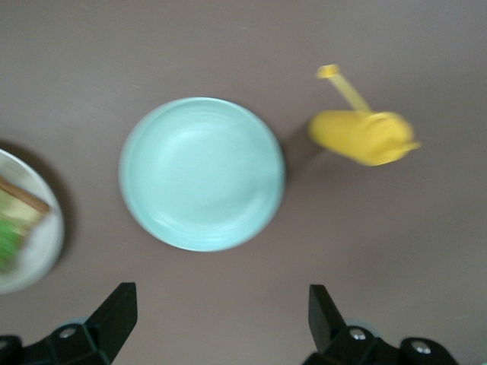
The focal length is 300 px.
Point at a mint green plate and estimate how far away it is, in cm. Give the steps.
Location: (203, 175)
Opposite edges: (202, 97), (202, 251)
Size in pixels = 251 - 97 = 154 px
Real size ≈ 19.7 cm
Depth = focal length * real size / size in pixels = 300 * 19.7 / 154 = 38.4 cm
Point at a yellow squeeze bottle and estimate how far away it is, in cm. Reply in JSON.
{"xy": [374, 138], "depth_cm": 24.7}
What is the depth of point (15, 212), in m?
0.356
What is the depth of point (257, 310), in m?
0.454
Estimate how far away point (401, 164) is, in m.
0.416
